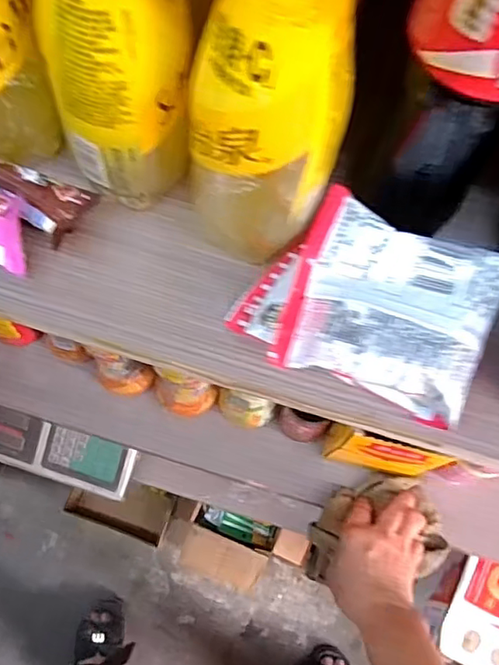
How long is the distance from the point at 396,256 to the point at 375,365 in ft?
0.184

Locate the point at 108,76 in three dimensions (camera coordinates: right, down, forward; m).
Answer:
(-0.058, -0.100, 0.244)

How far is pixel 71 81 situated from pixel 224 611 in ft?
3.795

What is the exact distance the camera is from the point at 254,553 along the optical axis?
1.072 metres

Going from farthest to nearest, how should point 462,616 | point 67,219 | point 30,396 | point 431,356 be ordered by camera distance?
point 30,396 → point 462,616 → point 67,219 → point 431,356

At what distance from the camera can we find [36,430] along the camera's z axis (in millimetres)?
828

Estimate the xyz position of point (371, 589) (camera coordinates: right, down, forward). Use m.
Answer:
(0.100, 0.214, 0.467)

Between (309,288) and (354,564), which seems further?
(354,564)

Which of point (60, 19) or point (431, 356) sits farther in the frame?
point (431, 356)

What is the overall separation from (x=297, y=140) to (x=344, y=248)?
0.071 metres

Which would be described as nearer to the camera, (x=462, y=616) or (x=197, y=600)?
(x=462, y=616)

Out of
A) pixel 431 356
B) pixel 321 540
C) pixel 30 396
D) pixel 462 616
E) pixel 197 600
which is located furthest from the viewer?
pixel 197 600

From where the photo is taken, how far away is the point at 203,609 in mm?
1168

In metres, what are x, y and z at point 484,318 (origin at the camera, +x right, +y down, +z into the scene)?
(0.111, -0.004, 0.292)

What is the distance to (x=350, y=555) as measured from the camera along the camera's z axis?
49.7cm

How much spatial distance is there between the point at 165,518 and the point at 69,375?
427 mm

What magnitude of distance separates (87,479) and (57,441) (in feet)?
0.243

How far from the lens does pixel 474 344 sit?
0.287 metres

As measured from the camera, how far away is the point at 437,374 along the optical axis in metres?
0.277

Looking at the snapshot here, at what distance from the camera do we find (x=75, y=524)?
119.9 centimetres

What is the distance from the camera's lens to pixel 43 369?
2.551ft

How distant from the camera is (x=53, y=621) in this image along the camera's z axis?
1183 millimetres

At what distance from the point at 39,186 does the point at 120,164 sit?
5.2cm
